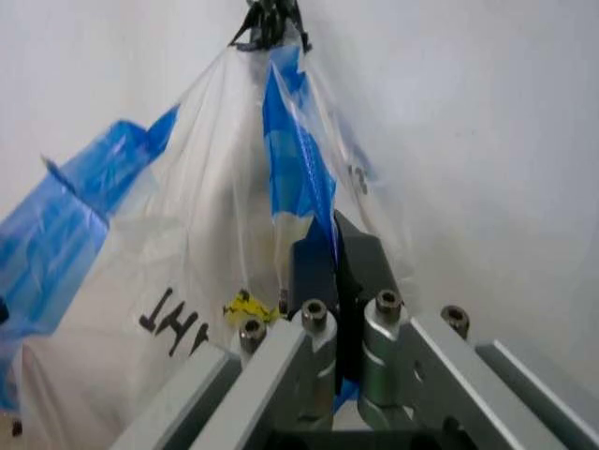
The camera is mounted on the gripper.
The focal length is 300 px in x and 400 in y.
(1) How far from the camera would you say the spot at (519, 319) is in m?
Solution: 0.430
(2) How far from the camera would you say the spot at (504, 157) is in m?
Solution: 0.384
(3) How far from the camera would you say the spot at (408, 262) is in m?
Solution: 0.386
